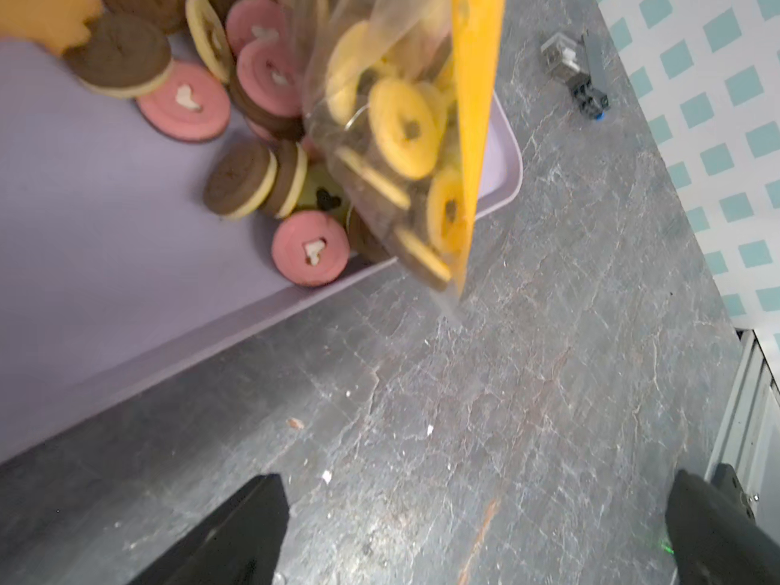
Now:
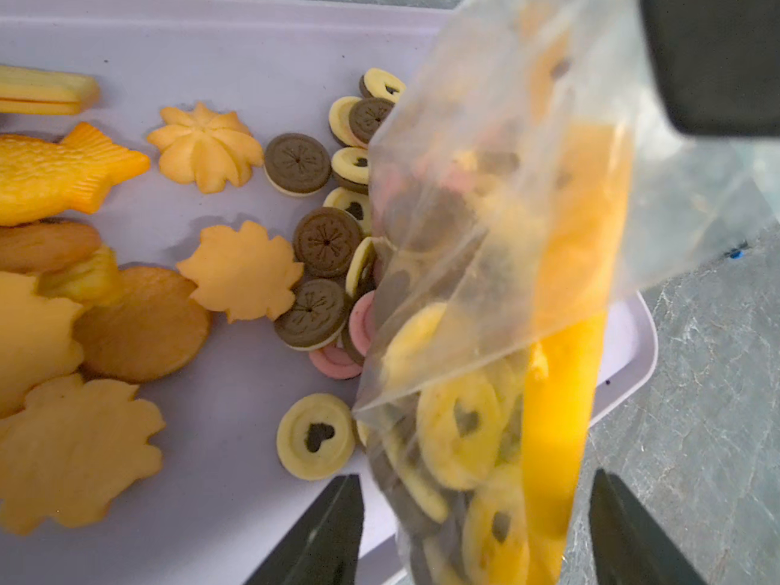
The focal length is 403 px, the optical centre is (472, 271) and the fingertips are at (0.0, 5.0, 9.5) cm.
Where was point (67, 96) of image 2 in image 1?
out of view
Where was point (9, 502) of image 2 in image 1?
out of view
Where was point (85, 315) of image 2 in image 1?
out of view
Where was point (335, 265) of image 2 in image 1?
[160, 17]
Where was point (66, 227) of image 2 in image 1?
out of view
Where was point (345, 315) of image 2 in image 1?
[171, 67]
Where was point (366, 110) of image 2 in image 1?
out of view
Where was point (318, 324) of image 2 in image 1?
[136, 65]
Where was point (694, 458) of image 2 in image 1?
[549, 277]
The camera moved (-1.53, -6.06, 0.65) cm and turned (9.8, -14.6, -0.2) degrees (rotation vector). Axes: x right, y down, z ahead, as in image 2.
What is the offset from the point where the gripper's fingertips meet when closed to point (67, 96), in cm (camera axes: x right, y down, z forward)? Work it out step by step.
Match in image 1: out of view, so can't triangulate
Depth: about 15.2 cm
Right of the camera: about -15.4 cm
Down from the camera: about -6.2 cm
From the fingertips = (right, down, depth) - fingertips = (-15.4, -6.2, 15.2) - (0.0, 5.0, 9.5) = (-15.4, -11.2, 5.7) cm
Between the fingers? no
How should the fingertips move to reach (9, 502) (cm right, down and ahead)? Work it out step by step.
Match in image 1: out of view, so can't triangulate
Depth: about 11.4 cm
Right of the camera: about -13.1 cm
Down from the camera: about 6.1 cm
From the fingertips = (right, down, depth) - fingertips = (-13.1, 6.1, 11.4) - (0.0, 5.0, 9.5) = (-13.1, 1.1, 1.9) cm
Between the fingers? no
